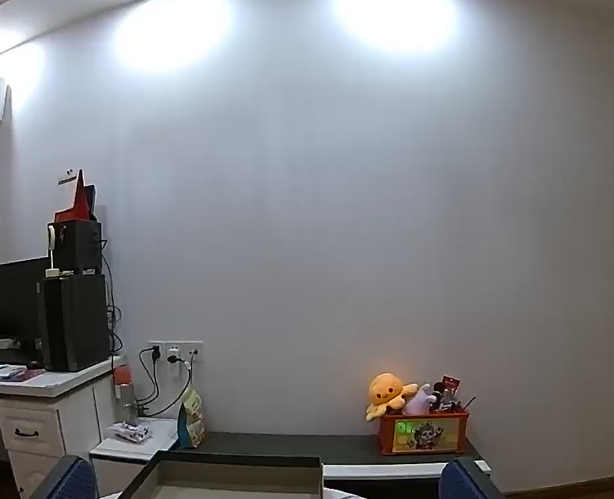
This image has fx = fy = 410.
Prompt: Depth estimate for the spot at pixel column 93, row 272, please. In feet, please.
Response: 4.9 ft.

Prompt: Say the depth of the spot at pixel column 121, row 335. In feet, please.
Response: 5.3 ft.

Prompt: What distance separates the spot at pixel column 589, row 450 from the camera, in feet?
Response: 4.9 ft.

